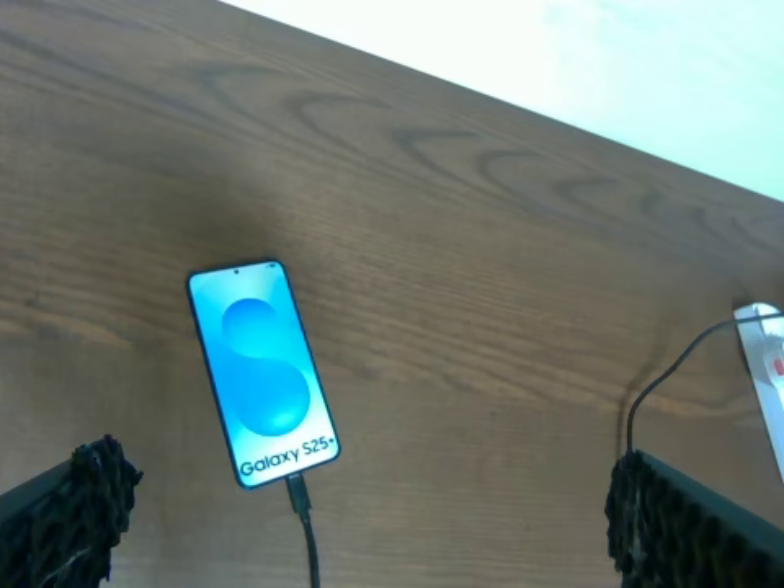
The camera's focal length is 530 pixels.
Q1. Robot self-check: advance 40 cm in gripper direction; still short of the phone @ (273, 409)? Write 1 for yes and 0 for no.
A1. 0

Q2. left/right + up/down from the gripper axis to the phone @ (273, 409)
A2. left: 6.7 cm and down: 16.1 cm

